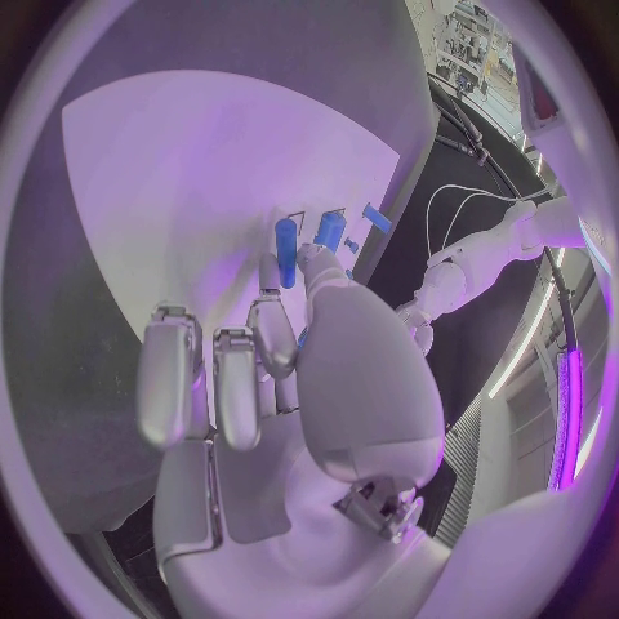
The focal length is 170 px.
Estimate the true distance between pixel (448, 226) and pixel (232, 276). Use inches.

30.5

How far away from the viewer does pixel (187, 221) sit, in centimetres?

7.4

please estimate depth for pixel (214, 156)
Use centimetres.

6.6

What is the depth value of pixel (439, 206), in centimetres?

51.6

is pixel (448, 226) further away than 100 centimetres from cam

No

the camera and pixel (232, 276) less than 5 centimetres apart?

No

